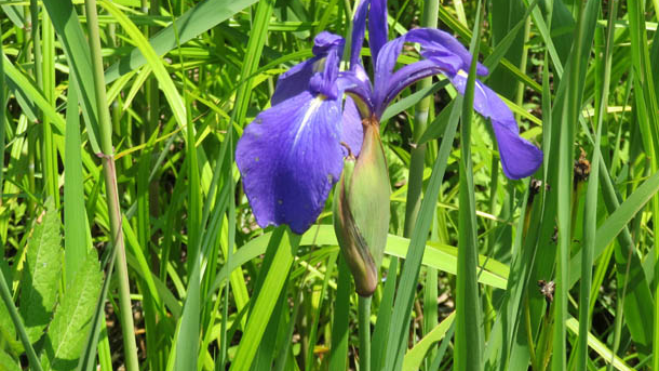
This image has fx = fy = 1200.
gripper opening for the veined petal @ column 292, row 160: 34 millimetres
max dimension of the green bud sheath @ column 364, row 209: 59 millimetres
object width the green bud sheath @ column 364, row 209: 19 millimetres
depth to the green bud sheath @ column 364, row 209: 393 millimetres
farther item, the veined petal @ column 292, row 160 vs the broad green leaf @ column 71, row 325: the broad green leaf
